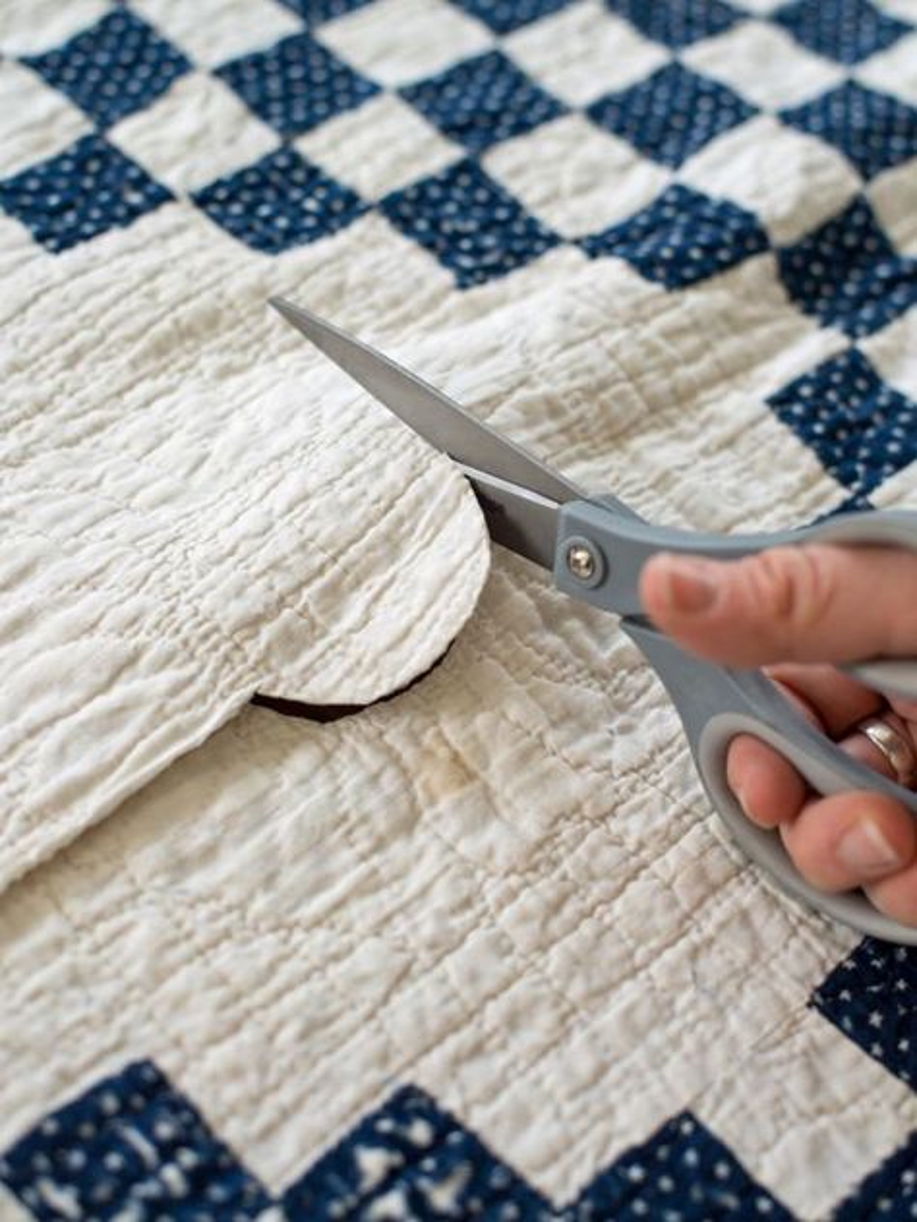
(1) What's the depth of the navy blue fabric square at x=413, y=1172 in this frame? In cm, please. Roughly is fine.
Solution: 55
(2) From the camera's viewpoint, is the spot at pixel x=836, y=552 closer in than the polka dot patterned fabric at x=681, y=238?
Solution: yes
(3) What's the range from the camera to the white fabric square at x=575, y=174? In cm, please. Roughly is fine.
Solution: 81
